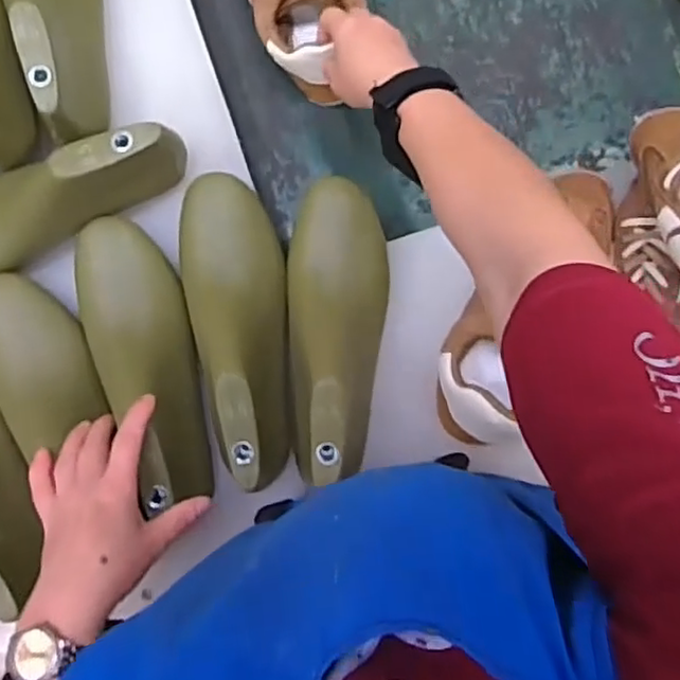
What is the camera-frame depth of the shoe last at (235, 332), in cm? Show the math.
Edges: (212, 172), (277, 476)
True size across the view ≈ 25.0 cm
Apparent size = √((277 - 212)² + (476 - 172)²) = 311 px
Focal length ≈ 690 px
Depth = focal length × true size / apparent size = 690 × 25.0 / 311 = 55.5 cm
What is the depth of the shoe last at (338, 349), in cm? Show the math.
Edges: (336, 177), (336, 481)
True size across the view ≈ 23.9 cm
Apparent size = 481 - 177 = 304 px
Depth = focal length × true size / apparent size = 690 × 23.9 / 304 = 54.2 cm
